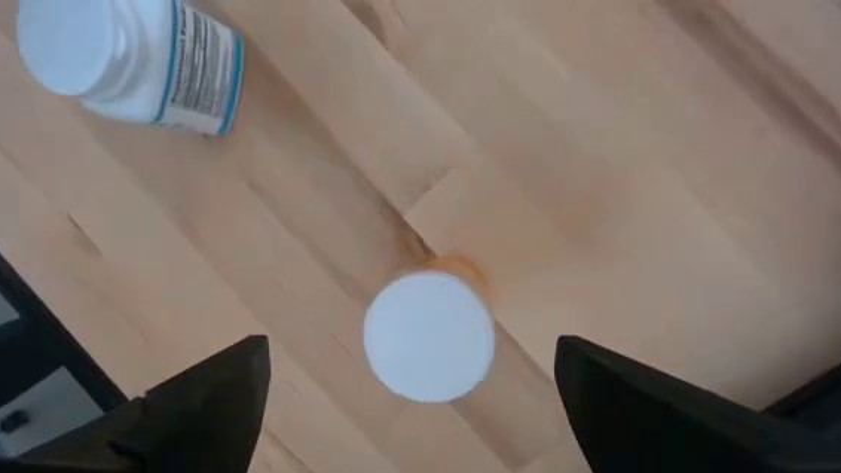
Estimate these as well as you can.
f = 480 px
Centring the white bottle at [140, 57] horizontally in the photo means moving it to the right.
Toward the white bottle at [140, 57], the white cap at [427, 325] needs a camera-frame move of 9.8 centimeters left, 9.2 centimeters up and 0.4 centimeters forward.
